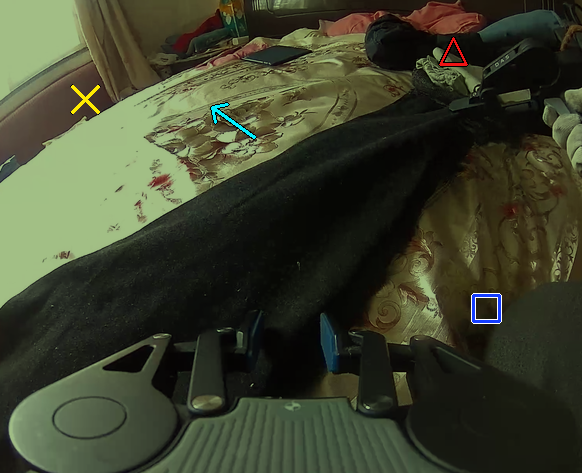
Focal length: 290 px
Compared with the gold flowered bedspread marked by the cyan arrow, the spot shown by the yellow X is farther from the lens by 35.4 in.
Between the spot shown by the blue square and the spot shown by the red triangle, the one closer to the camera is the spot shown by the blue square.
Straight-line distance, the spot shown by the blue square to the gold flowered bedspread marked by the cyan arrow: 21.7 in.
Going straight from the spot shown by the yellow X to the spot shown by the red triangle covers 80.1 in.
